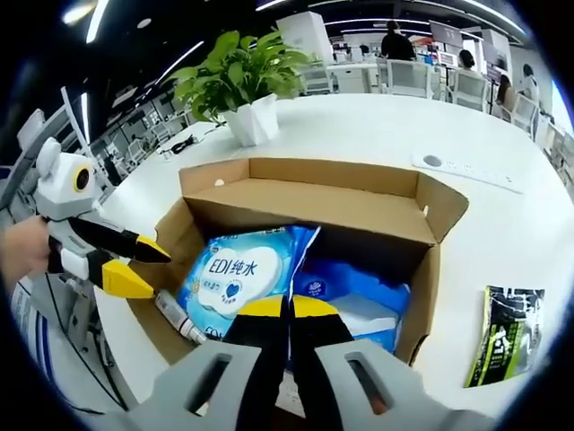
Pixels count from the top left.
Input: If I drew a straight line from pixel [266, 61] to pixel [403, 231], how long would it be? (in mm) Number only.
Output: 483
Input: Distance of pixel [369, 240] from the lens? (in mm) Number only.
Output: 130
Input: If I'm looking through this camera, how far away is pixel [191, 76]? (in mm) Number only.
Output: 346
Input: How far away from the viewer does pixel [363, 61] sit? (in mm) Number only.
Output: 3376
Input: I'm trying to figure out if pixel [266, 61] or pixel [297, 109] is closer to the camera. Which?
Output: pixel [266, 61]
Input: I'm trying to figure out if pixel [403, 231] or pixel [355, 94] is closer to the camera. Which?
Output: pixel [403, 231]
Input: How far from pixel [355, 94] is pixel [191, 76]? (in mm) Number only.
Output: 690
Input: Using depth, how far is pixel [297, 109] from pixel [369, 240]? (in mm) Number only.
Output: 707
